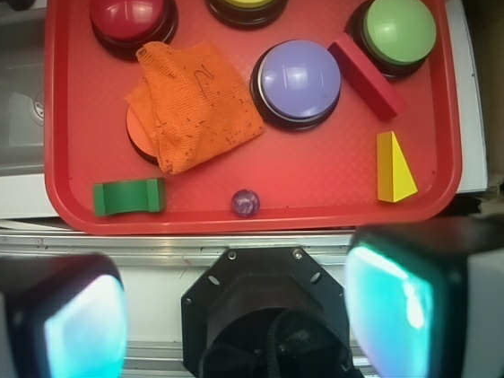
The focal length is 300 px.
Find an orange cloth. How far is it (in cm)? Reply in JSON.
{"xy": [195, 105], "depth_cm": 24.0}
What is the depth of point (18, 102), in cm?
29.6
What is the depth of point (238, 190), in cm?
29.1
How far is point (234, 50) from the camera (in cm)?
29.4
